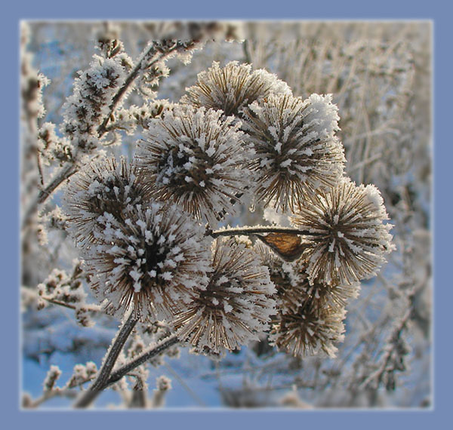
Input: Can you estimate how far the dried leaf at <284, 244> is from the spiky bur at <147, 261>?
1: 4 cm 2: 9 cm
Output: 1
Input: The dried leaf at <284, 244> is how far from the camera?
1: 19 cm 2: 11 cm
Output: 1
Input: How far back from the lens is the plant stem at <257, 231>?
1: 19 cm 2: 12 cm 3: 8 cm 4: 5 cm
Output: 1
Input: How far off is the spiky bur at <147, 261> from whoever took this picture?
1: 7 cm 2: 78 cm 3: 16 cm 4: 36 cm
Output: 3
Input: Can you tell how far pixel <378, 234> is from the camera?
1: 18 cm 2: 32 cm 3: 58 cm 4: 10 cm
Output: 1
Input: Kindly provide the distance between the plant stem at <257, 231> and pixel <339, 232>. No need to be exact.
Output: 2 cm.
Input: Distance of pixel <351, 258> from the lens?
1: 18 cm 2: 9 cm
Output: 1
